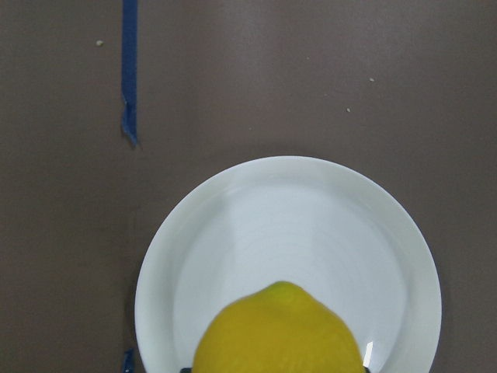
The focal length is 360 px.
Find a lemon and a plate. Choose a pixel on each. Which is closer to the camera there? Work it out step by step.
Lemon: at (279, 330), depth ≈ 16.5 cm
Plate: at (287, 225), depth ≈ 23.3 cm
Comparison: 16.5 < 23.3
Closer to the camera: lemon
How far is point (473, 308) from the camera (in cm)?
24.1
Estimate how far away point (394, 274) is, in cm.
23.3
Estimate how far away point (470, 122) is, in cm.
25.2
